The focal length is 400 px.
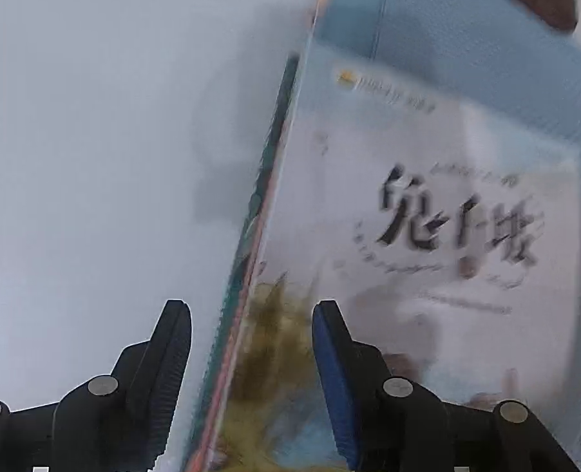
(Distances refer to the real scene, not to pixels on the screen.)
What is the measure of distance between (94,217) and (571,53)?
16.11 inches

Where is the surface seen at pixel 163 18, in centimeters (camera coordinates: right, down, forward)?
(-7.6, -13.4, 21.0)

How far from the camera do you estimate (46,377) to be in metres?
0.16

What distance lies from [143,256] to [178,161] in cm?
5.2

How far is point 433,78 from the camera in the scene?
0.23 meters

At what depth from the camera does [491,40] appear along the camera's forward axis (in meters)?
0.25

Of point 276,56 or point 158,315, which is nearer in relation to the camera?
point 158,315

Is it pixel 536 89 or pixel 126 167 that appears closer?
pixel 126 167

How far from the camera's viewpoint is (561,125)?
24.9 centimetres

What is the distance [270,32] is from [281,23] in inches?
0.43

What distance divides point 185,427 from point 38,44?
9.42 inches

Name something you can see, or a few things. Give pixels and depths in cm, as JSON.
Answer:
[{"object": "white table", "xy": [28, 135], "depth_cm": 18.1}]

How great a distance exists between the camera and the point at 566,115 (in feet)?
0.83

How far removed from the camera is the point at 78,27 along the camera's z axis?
0.20 meters

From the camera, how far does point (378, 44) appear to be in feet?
0.74

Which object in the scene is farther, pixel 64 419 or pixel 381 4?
pixel 381 4

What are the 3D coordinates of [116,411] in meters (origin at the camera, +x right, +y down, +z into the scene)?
(-0.044, 0.046, 0.088)

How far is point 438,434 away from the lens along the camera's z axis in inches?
2.65
